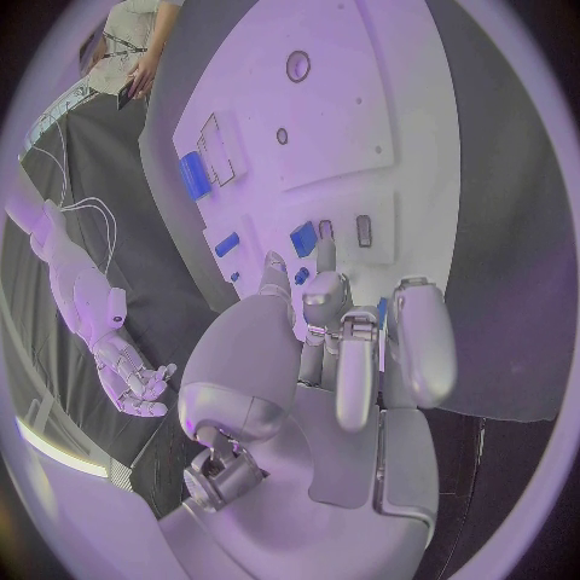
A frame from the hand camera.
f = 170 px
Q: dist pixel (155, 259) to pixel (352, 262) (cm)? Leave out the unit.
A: 113.6
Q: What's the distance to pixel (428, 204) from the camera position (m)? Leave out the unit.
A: 0.092
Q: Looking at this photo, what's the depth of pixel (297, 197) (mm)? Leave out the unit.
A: 157
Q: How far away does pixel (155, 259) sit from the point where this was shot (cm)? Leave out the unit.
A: 80.3
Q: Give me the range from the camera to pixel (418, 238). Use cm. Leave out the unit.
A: 10.9
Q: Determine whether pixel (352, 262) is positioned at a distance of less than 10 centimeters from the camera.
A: no
